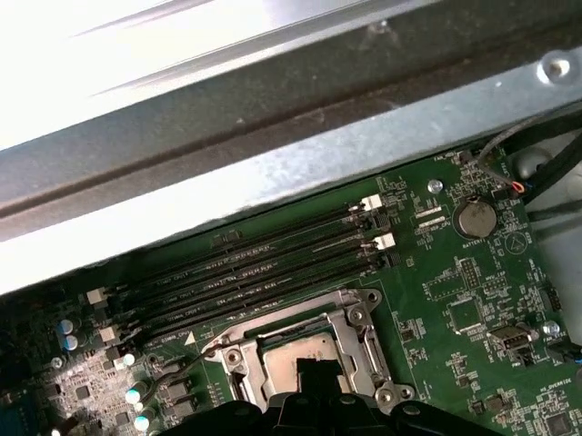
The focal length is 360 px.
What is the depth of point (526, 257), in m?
0.198
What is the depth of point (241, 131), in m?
0.048
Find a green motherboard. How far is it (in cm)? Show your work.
Location: (427, 235)
Endpoints: (31, 292), (557, 293)
Apparent span = √((557 - 31)² + (293 - 292)²) = 526 px
True span ≈ 28.7 cm
Depth = focal length × true span / apparent span = 360 × 28.7 / 526 = 19.6 cm
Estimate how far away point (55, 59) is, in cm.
22.1
